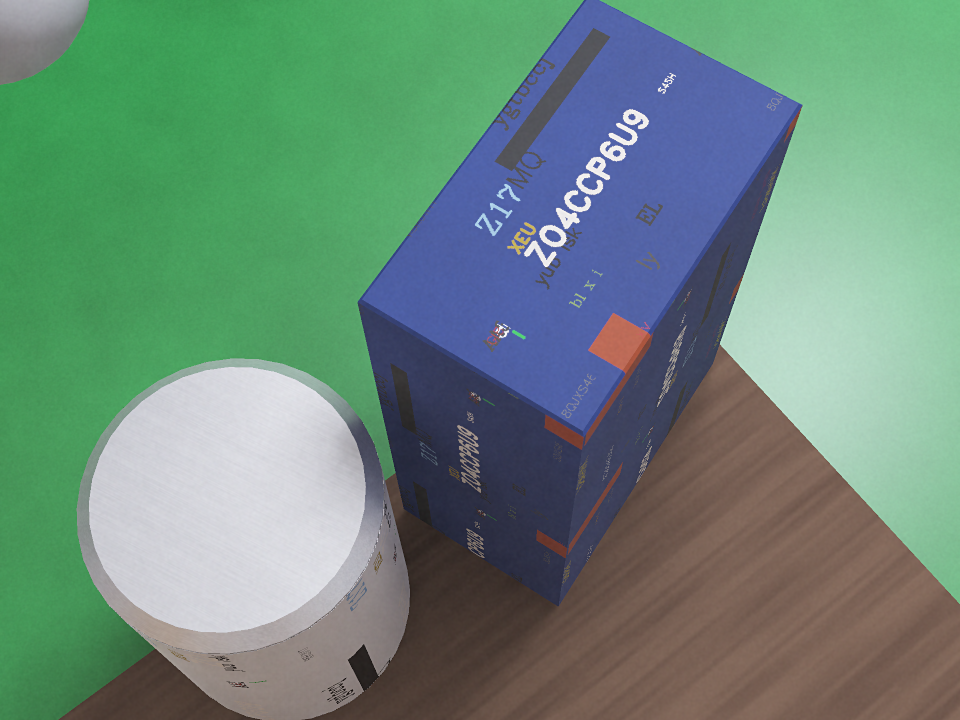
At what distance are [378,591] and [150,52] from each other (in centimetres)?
25.1

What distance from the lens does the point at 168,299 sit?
0.483m

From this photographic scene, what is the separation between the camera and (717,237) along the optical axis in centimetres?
31.7

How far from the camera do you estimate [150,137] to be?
50.8cm

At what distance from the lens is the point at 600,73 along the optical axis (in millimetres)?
331

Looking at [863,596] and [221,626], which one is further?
[863,596]

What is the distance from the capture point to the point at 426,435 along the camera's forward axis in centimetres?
36.6

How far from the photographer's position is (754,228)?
371 millimetres

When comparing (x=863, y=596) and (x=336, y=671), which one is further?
(x=863, y=596)

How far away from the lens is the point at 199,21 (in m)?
0.527

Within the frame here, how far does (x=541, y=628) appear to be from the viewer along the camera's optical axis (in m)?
0.437

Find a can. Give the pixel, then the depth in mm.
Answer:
[248, 537], 336 mm

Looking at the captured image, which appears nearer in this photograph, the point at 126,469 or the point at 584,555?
the point at 126,469

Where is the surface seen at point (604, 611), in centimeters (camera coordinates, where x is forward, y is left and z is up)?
(43.9, -3.8, -7.7)

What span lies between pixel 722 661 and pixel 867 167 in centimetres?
18.2

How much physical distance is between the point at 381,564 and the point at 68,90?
251mm

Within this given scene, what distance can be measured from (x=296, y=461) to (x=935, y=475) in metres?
0.220

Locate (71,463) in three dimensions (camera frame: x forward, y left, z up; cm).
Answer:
(46.1, 13.2, -3.3)
